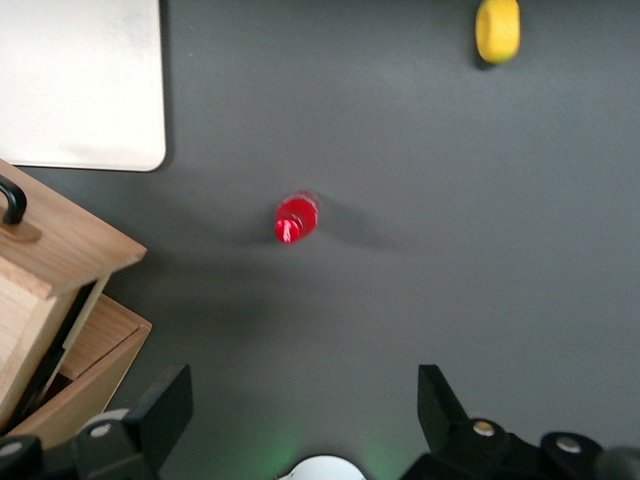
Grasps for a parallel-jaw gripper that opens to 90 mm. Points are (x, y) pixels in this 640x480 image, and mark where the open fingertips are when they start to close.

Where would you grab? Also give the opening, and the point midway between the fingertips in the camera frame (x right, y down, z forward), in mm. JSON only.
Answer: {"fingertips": [[266, 224], [318, 225]], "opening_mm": 60, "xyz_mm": [-36, -17, 438]}

